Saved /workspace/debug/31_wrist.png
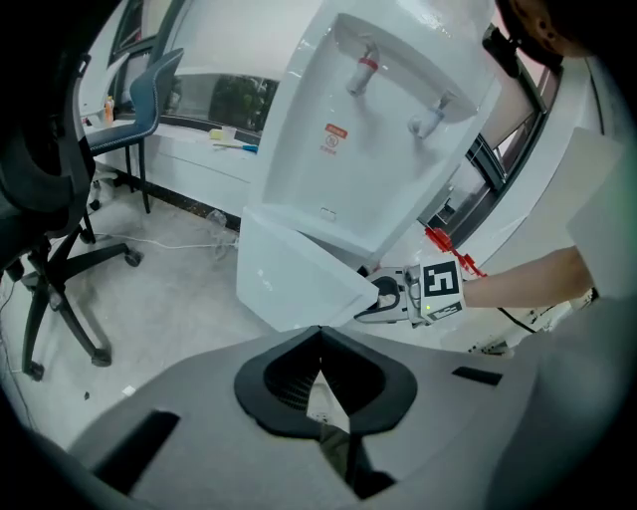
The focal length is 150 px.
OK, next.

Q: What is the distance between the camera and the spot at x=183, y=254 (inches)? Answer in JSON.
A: {"result_in": 20.2}
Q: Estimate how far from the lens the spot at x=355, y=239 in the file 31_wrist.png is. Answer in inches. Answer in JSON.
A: {"result_in": 11.9}
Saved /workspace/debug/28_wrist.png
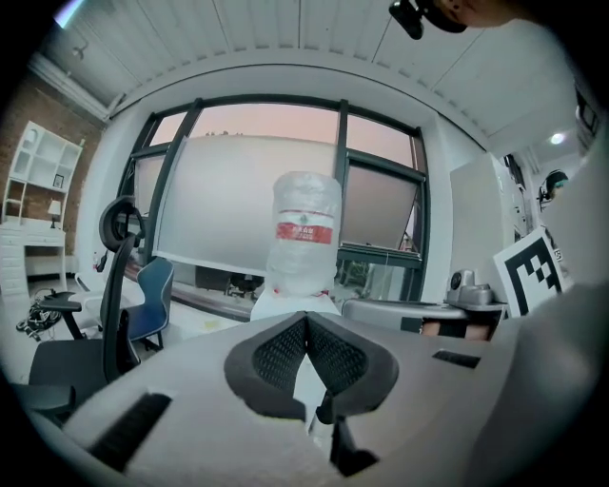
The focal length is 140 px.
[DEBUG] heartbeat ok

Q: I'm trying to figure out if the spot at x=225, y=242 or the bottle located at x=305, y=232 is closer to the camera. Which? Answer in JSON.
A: {"result": "bottle located at x=305, y=232"}
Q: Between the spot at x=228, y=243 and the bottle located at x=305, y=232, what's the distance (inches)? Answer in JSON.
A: {"result_in": 37.3}
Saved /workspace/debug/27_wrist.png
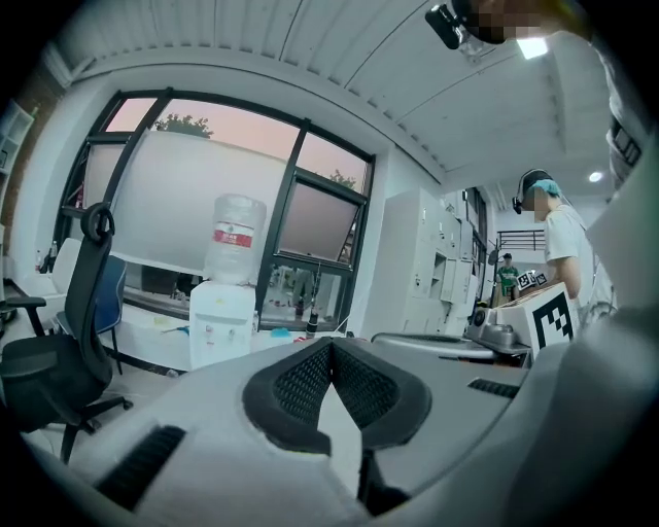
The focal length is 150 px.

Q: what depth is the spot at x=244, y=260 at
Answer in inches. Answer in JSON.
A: {"result_in": 28.6}
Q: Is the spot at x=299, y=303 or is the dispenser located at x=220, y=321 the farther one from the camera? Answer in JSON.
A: {"result": "spot at x=299, y=303"}
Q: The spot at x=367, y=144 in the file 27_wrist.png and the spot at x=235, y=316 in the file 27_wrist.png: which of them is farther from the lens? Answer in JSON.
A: {"result": "spot at x=367, y=144 in the file 27_wrist.png"}
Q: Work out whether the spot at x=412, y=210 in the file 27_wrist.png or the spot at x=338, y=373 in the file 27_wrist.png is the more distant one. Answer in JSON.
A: {"result": "spot at x=412, y=210 in the file 27_wrist.png"}
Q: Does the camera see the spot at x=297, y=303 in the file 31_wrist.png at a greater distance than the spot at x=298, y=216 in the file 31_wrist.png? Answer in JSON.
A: {"result": true}
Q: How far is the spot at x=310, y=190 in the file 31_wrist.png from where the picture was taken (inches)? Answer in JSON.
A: {"result_in": 10.3}
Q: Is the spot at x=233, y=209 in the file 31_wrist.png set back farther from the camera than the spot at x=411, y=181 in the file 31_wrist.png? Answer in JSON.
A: {"result": true}
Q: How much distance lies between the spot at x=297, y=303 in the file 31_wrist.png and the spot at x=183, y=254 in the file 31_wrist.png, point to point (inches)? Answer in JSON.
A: {"result_in": 22.3}
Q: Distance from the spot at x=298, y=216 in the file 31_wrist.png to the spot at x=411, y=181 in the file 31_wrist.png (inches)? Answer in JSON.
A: {"result_in": 8.6}
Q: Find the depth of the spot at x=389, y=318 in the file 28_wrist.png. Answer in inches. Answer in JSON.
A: {"result_in": 3.4}
